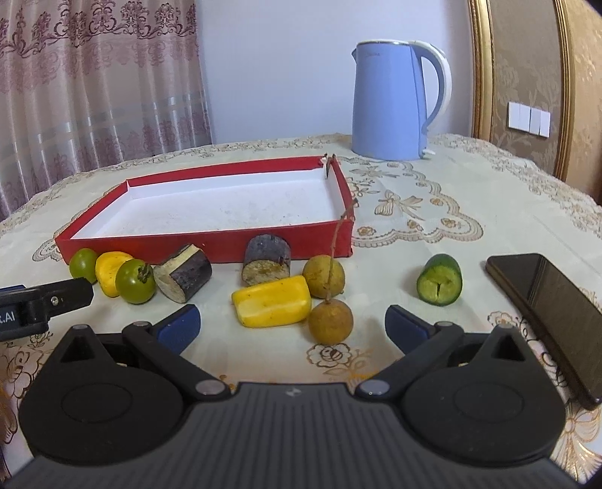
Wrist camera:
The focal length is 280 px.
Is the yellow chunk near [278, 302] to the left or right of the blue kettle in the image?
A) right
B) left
B) left
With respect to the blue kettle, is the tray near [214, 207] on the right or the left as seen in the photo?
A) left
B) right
A) left
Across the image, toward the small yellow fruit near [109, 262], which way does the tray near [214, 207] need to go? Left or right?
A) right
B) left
B) left
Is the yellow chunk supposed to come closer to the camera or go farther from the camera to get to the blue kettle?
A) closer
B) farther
B) farther
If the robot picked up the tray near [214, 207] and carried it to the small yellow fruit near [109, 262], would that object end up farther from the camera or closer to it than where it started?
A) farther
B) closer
B) closer
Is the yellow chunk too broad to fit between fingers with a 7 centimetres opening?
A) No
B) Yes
A) No
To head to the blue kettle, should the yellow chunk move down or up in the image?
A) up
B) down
A) up
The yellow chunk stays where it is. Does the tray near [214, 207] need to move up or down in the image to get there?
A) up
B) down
B) down
